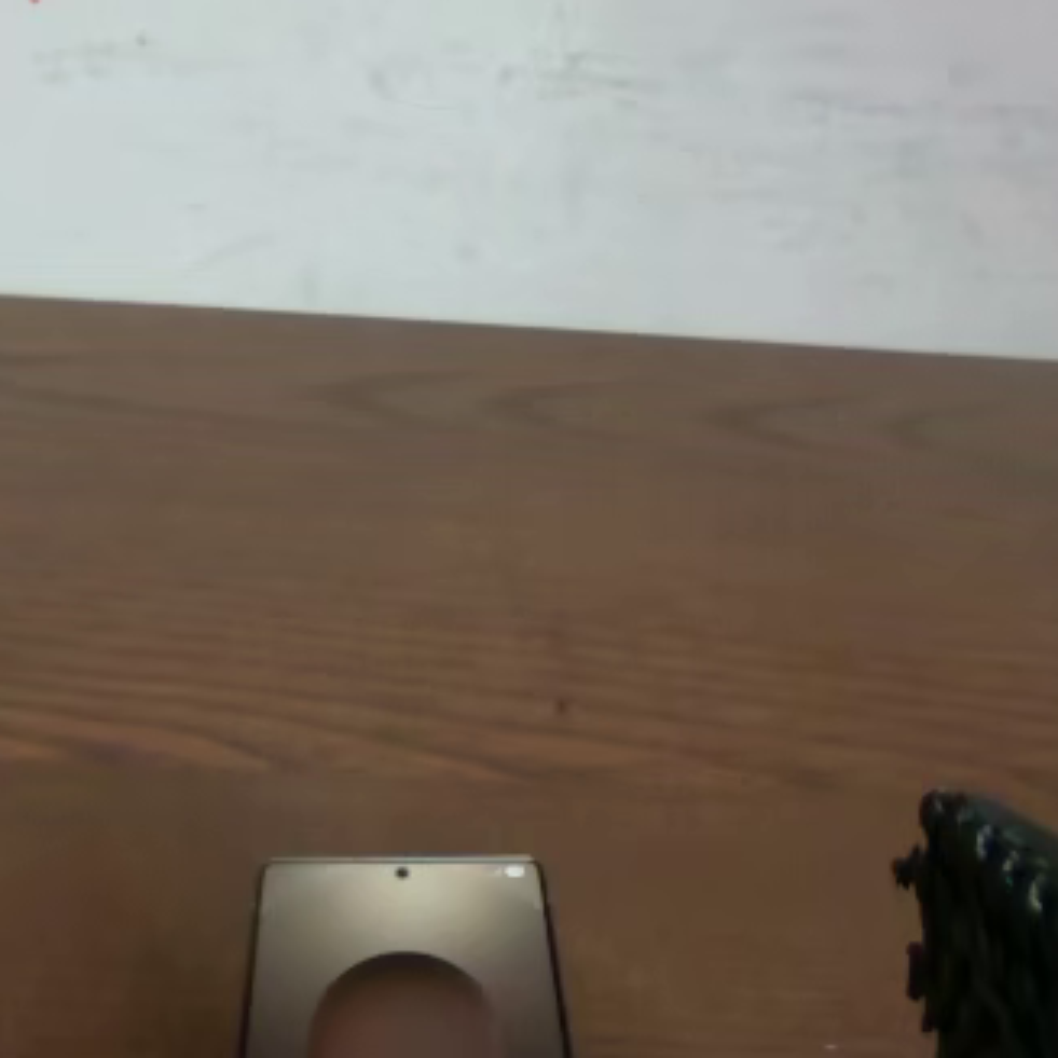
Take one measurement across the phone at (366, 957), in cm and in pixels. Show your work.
True size ≈ 7.8 cm
Opposite edges: (250, 957), (554, 957)
Size in the image = 554 − 250 = 304 px
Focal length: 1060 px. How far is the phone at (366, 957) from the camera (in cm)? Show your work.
Distance from the camera = focal length × true size / size in the image = 1060 × 7.8 / 304 = 27.2 cm
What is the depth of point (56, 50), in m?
0.55
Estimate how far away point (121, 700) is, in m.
0.34
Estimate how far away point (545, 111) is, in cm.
56.3
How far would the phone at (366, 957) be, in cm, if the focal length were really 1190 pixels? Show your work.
Distance from the camera = focal length × true size / size in the image = 1190 × 7.8 / 304 = 30.5 cm
